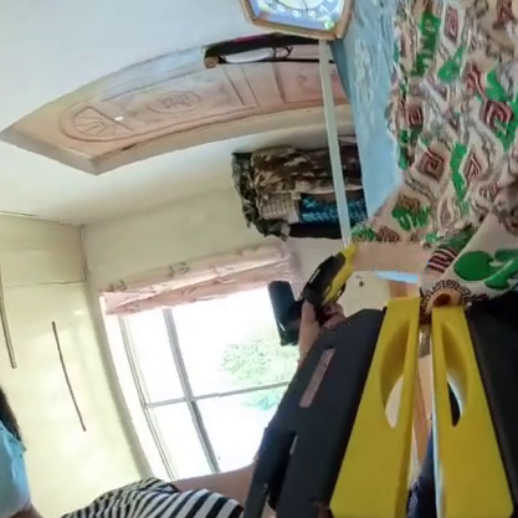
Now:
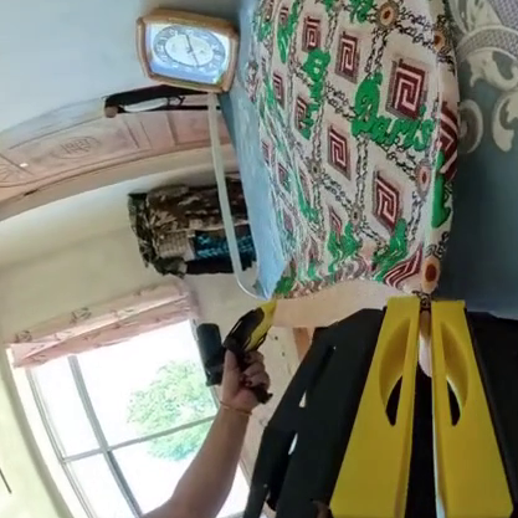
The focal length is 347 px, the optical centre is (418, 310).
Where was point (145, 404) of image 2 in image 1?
[238, 355]
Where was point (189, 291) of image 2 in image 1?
[291, 253]
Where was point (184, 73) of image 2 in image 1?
[291, 18]
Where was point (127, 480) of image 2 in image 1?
[207, 430]
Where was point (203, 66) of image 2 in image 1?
[312, 9]
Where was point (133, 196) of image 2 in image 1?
[237, 155]
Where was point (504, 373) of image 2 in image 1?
on the gripper
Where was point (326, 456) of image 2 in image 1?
on the gripper
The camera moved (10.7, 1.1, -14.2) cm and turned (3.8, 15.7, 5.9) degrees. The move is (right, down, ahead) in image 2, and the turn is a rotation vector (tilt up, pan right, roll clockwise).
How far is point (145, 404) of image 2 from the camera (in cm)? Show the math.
Match in image 1: (238, 355)
Lens distortion: too large to triangulate
Depth ≈ 257.5 cm
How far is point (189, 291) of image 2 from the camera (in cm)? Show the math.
Match in image 1: (291, 253)
Lens distortion: too large to triangulate
Depth ≈ 254.3 cm
